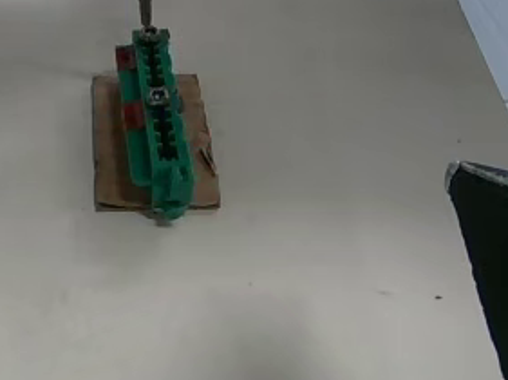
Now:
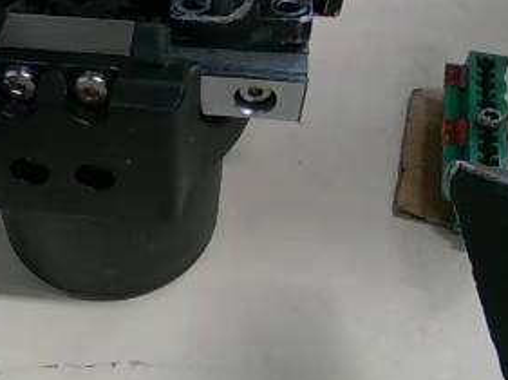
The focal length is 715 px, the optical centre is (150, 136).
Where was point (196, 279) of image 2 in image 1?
out of view
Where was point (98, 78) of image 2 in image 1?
out of view
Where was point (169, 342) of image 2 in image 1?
out of view
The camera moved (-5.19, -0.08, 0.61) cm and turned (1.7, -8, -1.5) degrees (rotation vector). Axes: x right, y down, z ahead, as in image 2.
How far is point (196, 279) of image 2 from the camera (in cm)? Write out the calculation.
Same point in image 1: out of view, so can't triangulate
Depth by eye: about 14.6 cm
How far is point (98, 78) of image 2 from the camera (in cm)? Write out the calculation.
Same point in image 1: out of view, so can't triangulate
Depth by eye: about 9.1 cm
